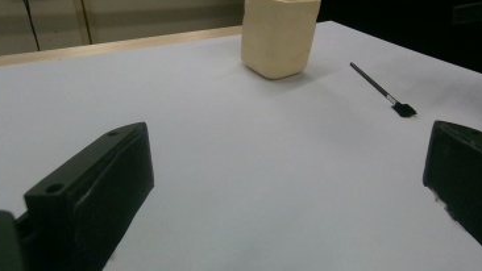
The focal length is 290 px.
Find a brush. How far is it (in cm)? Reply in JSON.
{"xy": [406, 111], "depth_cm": 36.8}
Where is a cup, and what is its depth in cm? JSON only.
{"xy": [281, 9], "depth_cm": 34.7}
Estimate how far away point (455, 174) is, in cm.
7.0
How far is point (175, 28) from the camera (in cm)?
163.2
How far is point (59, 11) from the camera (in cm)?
123.0
